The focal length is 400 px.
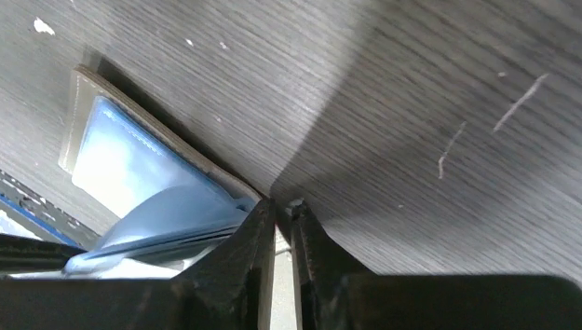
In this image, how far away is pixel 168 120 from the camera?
0.485 feet

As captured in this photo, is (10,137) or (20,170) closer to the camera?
(10,137)

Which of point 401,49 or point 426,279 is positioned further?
point 401,49

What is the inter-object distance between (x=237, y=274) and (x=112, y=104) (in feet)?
0.330

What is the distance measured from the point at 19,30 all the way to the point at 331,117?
0.127 meters

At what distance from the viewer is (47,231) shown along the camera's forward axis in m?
0.344

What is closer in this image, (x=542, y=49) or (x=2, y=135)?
(x=542, y=49)

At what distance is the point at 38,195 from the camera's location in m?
0.296

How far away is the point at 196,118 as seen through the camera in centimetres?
13.9

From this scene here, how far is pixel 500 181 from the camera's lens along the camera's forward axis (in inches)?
3.90

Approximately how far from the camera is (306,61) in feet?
0.330

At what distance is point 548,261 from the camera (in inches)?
4.34

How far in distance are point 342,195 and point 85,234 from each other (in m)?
0.255

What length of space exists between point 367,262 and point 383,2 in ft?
0.331

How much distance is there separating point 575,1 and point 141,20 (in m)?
0.106

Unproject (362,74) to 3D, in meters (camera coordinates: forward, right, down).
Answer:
(0.096, 0.017, -0.022)

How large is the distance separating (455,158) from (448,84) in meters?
0.022

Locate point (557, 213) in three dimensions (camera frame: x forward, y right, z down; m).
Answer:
(0.098, 0.065, 0.012)

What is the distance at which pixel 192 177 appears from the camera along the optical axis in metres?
0.154

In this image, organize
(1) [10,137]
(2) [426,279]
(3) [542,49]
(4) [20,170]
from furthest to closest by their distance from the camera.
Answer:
(4) [20,170]
(1) [10,137]
(3) [542,49]
(2) [426,279]

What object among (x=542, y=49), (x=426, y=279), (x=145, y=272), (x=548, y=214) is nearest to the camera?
(x=426, y=279)

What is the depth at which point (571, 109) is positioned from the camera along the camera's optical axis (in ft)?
0.260

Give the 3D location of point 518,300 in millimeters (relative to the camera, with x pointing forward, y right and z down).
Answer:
(33, 19, 11)
